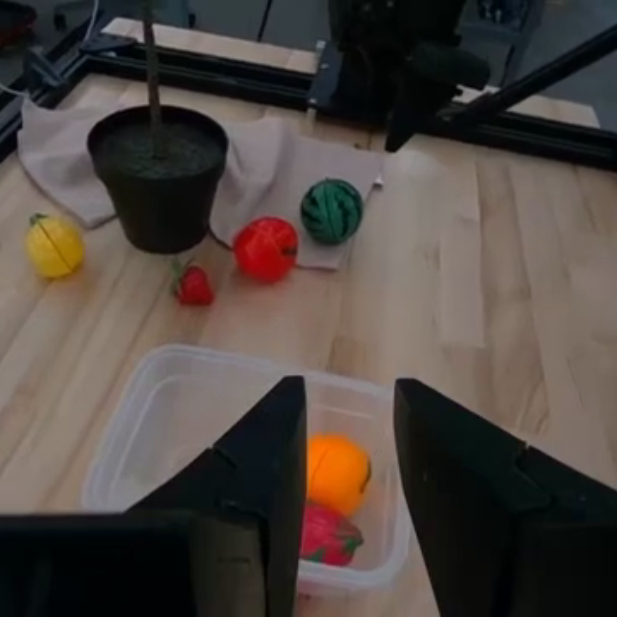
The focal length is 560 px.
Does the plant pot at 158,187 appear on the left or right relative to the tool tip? left
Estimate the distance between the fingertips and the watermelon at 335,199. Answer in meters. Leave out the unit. 0.435
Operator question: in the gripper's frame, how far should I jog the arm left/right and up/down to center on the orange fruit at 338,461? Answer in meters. 0.012 right and 0.153 down
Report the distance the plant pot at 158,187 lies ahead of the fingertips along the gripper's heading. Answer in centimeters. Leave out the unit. 36.6
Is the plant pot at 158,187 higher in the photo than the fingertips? yes
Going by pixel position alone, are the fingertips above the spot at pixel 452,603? yes
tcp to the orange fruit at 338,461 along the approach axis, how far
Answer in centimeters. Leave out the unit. 20.3
